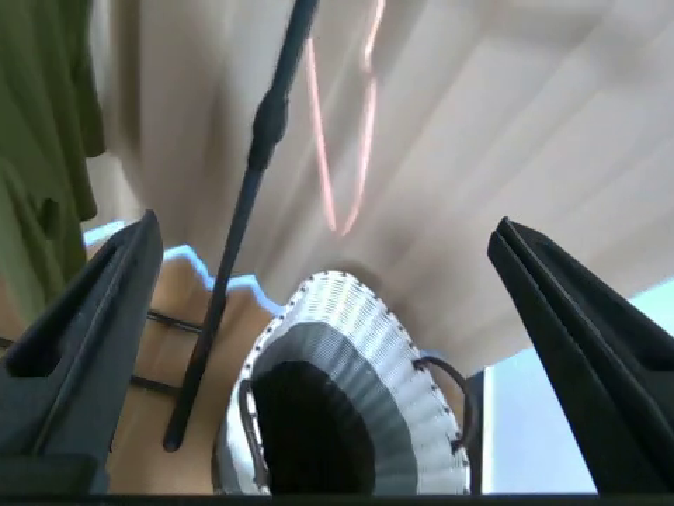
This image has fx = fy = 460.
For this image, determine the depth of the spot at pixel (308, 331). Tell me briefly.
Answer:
887 mm or so.
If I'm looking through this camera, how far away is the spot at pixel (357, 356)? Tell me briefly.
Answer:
It's 908 mm away.
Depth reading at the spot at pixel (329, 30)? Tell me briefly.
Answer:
I'd estimate 588 mm.
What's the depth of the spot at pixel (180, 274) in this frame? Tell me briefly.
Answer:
It's roughly 1134 mm from the lens.
